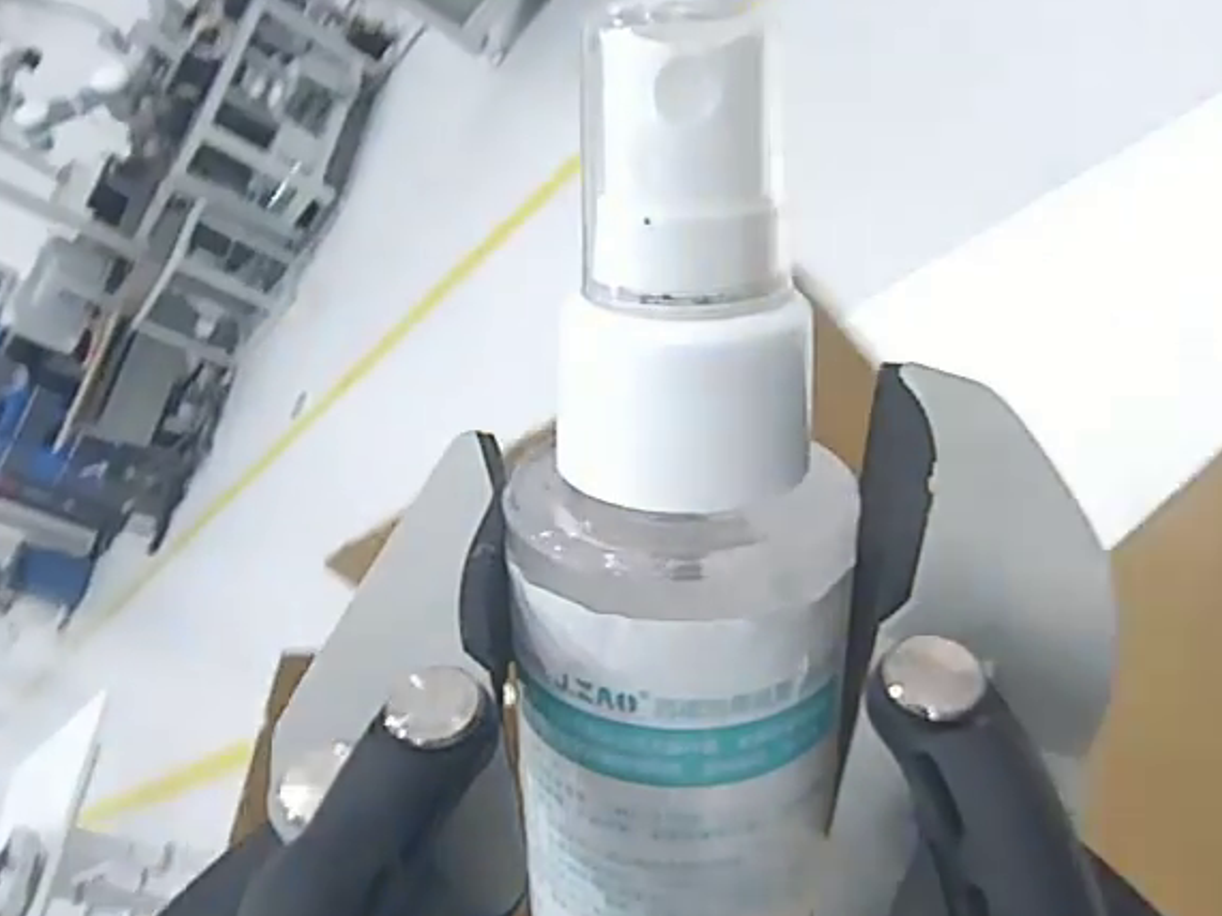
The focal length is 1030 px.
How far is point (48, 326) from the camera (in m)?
5.302
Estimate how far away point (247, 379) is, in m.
5.490
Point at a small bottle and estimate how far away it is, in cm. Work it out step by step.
Pixel: (681, 542)
Endpoints: (510, 563), (852, 563)
Span in the image = 852 - 510 = 342 px
Actual span ~ 3.5 cm
Distance from the camera = focal length * actual span / span in the image = 1030 * 3.5 / 342 = 10.5 cm
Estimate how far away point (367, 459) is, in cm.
344.3
